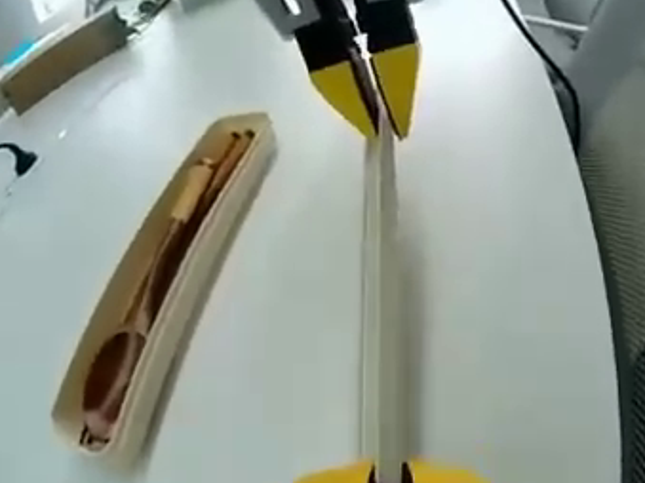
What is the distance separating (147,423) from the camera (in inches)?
6.40

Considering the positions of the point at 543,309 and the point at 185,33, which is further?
the point at 185,33

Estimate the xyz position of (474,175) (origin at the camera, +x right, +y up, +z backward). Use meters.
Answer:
(0.089, 0.041, -0.226)

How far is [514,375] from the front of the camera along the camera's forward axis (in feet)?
0.474

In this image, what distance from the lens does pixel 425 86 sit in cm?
30.8

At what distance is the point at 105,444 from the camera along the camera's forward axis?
0.148 meters

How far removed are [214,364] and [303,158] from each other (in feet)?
0.485

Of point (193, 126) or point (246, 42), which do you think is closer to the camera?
point (193, 126)

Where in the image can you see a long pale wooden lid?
(377, 291)

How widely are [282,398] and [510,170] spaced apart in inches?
7.21

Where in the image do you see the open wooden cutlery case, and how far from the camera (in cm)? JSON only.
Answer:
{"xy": [168, 282], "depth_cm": 20.9}

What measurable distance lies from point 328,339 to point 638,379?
150mm

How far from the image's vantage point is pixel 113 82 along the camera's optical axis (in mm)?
537

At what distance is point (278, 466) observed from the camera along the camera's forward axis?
143 millimetres

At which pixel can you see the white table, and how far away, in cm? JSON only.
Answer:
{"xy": [510, 272], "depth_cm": 17.7}

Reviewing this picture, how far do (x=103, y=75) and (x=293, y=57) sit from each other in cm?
42.9

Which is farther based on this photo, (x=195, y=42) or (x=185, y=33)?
(x=185, y=33)

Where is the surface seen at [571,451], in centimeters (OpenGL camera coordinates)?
(9.3, -8.1, -11.7)

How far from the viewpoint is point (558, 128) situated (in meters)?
0.245

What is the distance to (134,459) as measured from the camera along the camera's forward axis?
0.509 feet
